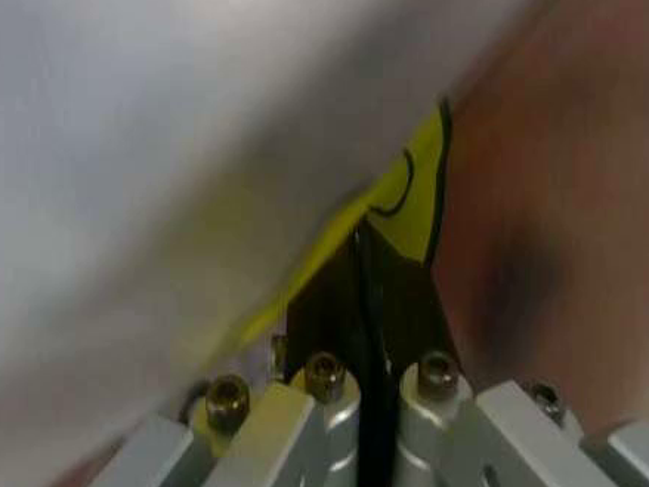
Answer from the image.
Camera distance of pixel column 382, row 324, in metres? 0.106 m
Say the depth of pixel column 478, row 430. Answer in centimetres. 7.9 cm
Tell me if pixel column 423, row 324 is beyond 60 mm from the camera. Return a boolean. True
